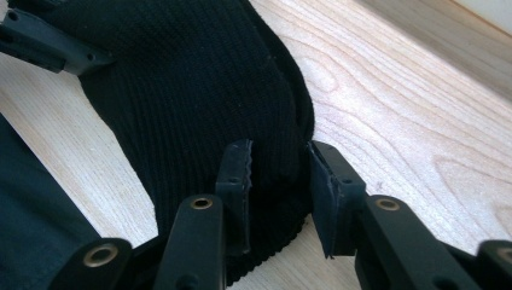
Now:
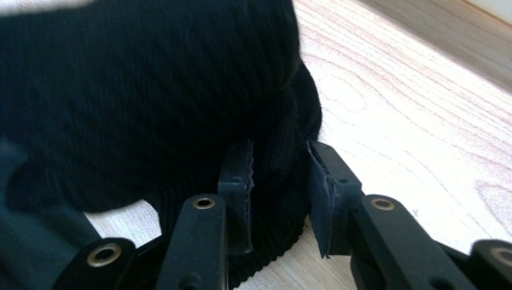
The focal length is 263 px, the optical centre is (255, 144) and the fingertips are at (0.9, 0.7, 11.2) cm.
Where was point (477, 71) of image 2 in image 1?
[439, 55]
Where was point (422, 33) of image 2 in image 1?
[391, 17]
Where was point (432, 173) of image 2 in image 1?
[396, 149]
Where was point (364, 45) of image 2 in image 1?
[337, 28]
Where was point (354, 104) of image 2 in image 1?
[327, 84]
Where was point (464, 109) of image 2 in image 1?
[426, 90]
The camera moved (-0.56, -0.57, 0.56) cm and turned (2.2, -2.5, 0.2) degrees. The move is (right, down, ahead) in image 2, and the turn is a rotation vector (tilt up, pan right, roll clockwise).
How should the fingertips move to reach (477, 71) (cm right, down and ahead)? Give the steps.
In image 1: (439, 55)
Lens distortion: small
Without the rotation = (439, 55) rotated by (-2.2, 2.5, -0.2) degrees = (454, 63)
Shift in x = 454 − 477 = -23 px
Pixels from centre = 454 − 255 = 199 px
Depth = (focal length × move right − pixels from centre × move ahead) ÷ shift = (263 × (-0.56) − 199 × 0.56) ÷ (-23) = (-147.28 − 111.44) ÷ (-23) = -258.72 ÷ (-23) = 11.2 cm
Right of the camera = (x − centre x) × depth ÷ focal length = (477 − 255) × 11.2 ÷ 263 = 9.5 cm
Down from the camera = (y − centre y) × depth ÷ focal length = (71 − 144) × 11.2 ÷ 263 = -3.1 cm
Offset = (right, down, depth) − fingertips = (9.5, -3.1, 11.2) − (0.9, 0.7, 11.2) = (8.6, -3.8, 0.0) cm
Between the fingers? no
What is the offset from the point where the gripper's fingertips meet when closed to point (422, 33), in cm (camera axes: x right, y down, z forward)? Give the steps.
In image 1: (391, 17)
Lens distortion: small
Without the rotation = (391, 17) rotated by (-2.2, 2.5, -0.2) degrees = (403, 26)
Shift in x = 403 − 422 = -19 px
Pixels from centre = 403 − 255 = 148 px
Depth = (focal length × move right − pixels from centre × move ahead) ÷ shift = (263 × (-0.56) − 148 × 0.56) ÷ (-19) = (-147.28 − 82.88) ÷ (-19) = -230.16 ÷ (-19) = 12.1 cm
Right of the camera = (x − centre x) × depth ÷ focal length = (422 − 255) × 12.1 ÷ 263 = 7.7 cm
Down from the camera = (y − centre y) × depth ÷ focal length = (33 − 144) × 12.1 ÷ 263 = -5.1 cm
Offset = (right, down, depth) − fingertips = (7.7, -5.1, 12.1) − (0.9, 0.7, 11.2) = (6.8, -5.8, 0.9) cm
Between the fingers? no
